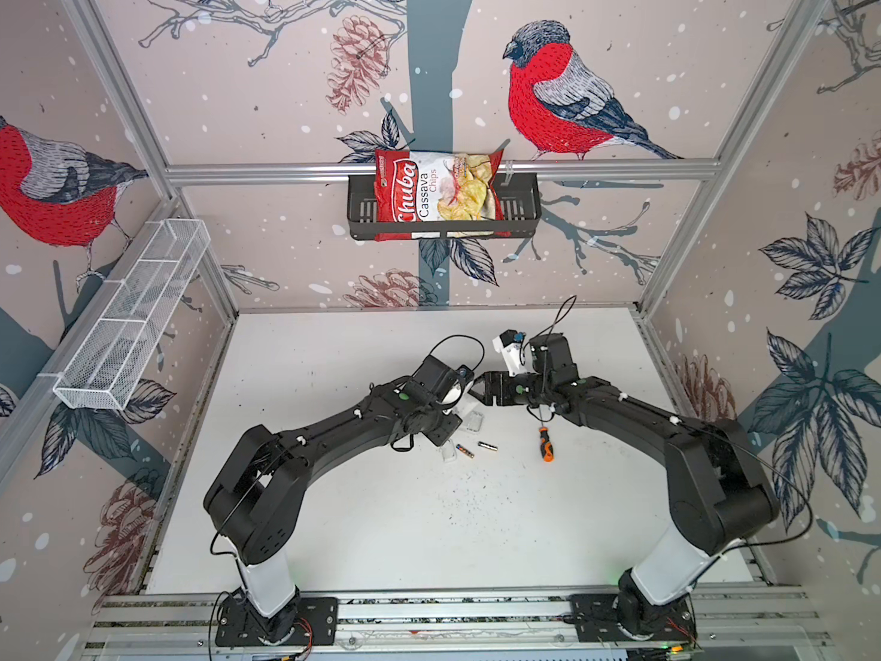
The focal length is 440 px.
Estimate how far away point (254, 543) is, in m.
0.46
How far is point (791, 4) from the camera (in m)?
0.74
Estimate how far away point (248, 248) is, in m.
1.12
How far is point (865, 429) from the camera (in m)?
0.65
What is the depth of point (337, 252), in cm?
112.8
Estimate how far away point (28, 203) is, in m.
0.65
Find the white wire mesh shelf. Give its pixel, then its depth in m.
(106, 367), 0.718 m
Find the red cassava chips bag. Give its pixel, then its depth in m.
(411, 185), 0.885 m
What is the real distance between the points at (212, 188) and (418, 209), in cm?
49.7
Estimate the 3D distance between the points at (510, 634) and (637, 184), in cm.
97.0
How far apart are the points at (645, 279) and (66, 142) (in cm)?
132.2
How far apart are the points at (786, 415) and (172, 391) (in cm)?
125.7
